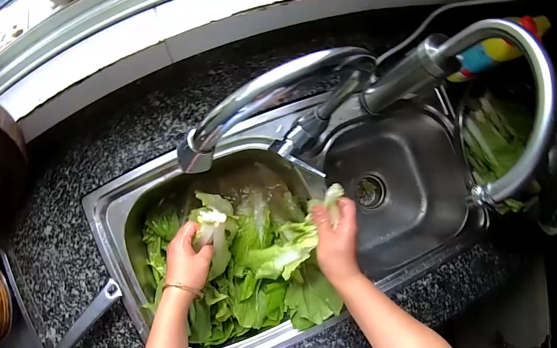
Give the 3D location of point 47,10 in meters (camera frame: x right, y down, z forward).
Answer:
(-0.416, -0.315, 0.436)

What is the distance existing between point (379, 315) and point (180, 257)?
0.281m

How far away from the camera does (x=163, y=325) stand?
1.249ft

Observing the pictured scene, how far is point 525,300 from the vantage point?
71.4 cm

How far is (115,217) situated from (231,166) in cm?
24.1

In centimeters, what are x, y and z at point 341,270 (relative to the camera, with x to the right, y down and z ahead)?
(8.5, 13.1, 43.1)

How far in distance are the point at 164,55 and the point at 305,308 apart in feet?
1.491

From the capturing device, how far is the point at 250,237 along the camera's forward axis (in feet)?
2.003

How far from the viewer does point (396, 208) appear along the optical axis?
0.755 meters

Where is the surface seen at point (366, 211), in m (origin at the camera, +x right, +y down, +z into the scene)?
(0.205, 0.084, 0.751)

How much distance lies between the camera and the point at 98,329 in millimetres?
463

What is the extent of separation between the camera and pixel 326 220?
0.457 m

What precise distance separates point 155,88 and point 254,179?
0.261 m

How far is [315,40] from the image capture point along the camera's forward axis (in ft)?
1.883

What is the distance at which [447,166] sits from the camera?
69.1 centimetres

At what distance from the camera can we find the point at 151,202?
0.606m
